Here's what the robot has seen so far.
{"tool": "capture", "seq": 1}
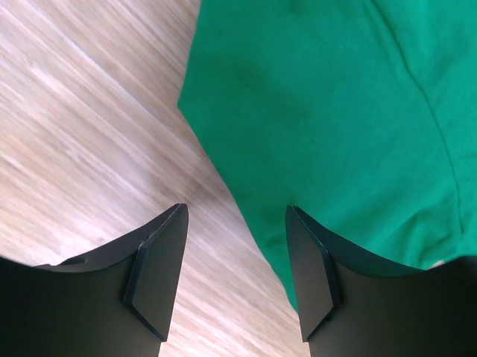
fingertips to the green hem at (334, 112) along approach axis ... 3.5 cm
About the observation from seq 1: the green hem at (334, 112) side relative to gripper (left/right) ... right
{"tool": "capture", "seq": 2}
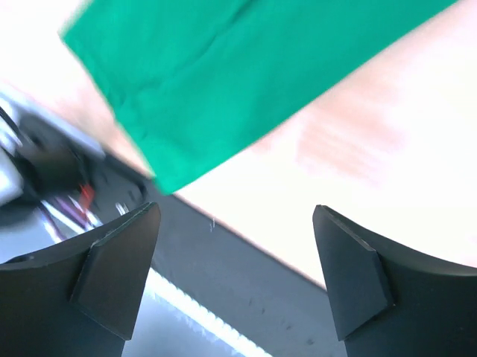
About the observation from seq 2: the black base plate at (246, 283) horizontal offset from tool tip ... 1.0 cm right
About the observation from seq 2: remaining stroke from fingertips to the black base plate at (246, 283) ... 3.0 cm
